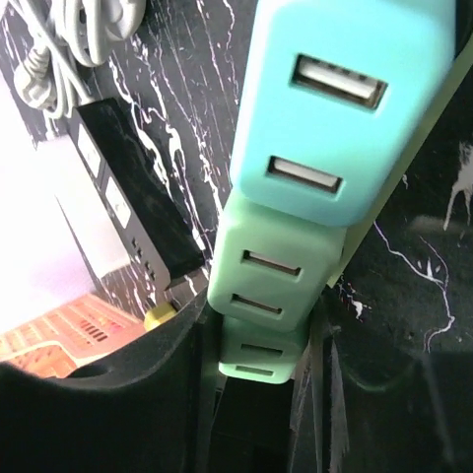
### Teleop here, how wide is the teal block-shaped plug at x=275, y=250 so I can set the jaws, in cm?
Approximately 2.8 centimeters.

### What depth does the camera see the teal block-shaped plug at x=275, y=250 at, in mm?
Approximately 98 millimeters.

